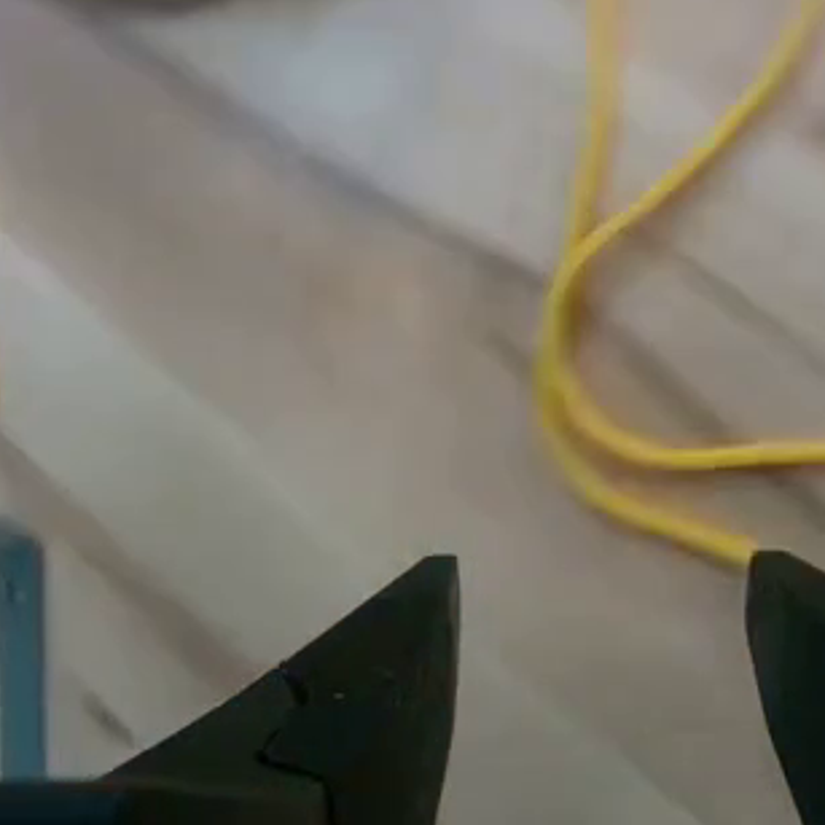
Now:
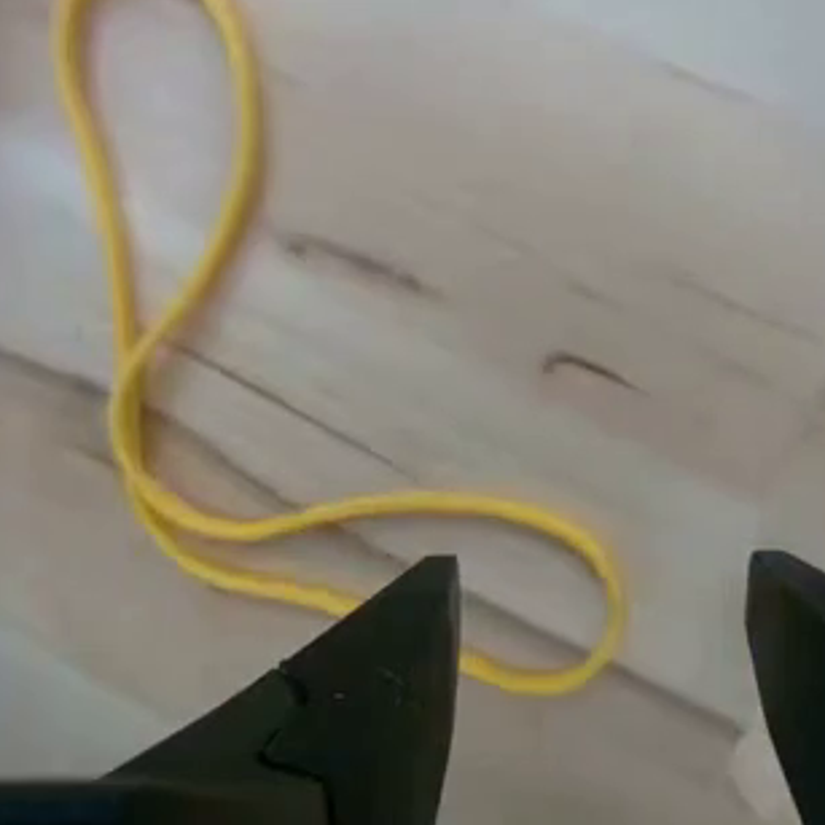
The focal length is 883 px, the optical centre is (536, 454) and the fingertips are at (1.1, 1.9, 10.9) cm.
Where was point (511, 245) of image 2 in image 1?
out of view
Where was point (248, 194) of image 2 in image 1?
[789, 67]
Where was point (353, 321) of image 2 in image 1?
out of view
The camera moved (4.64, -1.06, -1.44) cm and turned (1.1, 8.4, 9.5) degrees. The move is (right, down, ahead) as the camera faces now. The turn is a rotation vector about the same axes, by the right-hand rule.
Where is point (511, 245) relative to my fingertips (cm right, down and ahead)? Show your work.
In image 1: out of view, so can't triangulate
Depth by eye ≈ 11.3 cm
Right of the camera = (x − centre x) × depth / focal length = (511 − 536) × 11.3 / 883 = -0.3 cm
Down from the camera = (y − centre y) × depth / focal length = (245 − 454) × 11.3 / 883 = -2.7 cm
From the fingertips = (right, down, depth) − fingertips = (-0.3, -2.7, 11.3) − (1.1, 1.9, 10.9) = (-1.4, -4.6, 0.4) cm
Between the fingers? no
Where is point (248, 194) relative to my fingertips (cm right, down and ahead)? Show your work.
In image 1: (789, 67)
Lens distortion: small
Without the rotation = (789, 67) rotated by (-1.1, -8.4, -9.5) degrees = (590, 72)
Shift in x = 590 − 248 = 342 px
Pixels from centre = 590 − 536 = 54 px
Depth = (focal length × move right − pixels from centre × move ahead) / shift = (883 × 4.64 − 54 × (-1.44)) / 342 = (4097.12 − (-77.76)) / 342 = 4174.88 / 342 = 12.2 cm
Right of the camera = (x − centre x) × depth / focal length = (248 − 536) × 12.2 / 883 = -4.0 cm
Down from the camera = (y − centre y) × depth / focal length = (194 − 454) × 12.2 / 883 = -3.6 cm
From the fingertips = (right, down, depth) − fingertips = (-4.0, -3.6, 12.2) − (1.1, 1.9, 10.9) = (-5.1, -5.5, 1.3) cm
Between the fingers? no
